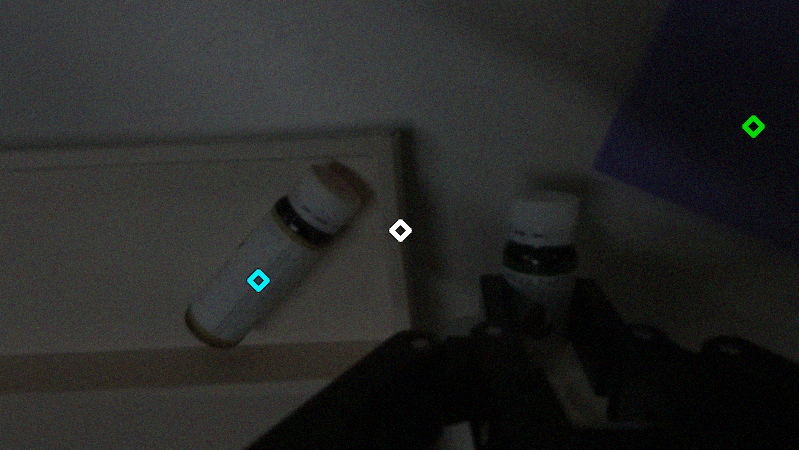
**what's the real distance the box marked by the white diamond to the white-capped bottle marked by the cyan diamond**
0.05m.

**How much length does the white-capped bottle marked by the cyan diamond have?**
0.08m.

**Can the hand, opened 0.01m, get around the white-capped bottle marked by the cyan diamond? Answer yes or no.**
No.

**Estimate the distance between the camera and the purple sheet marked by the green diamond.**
0.18m.

